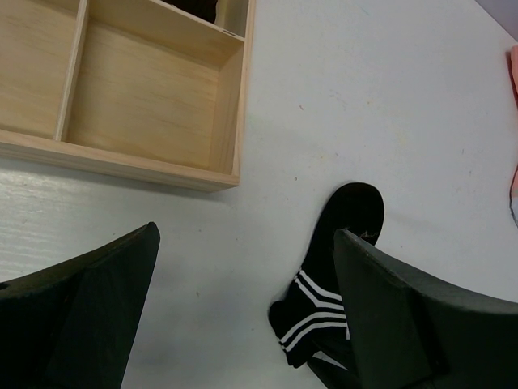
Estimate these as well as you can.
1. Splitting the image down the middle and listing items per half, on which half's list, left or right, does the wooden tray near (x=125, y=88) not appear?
right
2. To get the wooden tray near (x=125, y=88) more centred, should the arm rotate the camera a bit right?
no
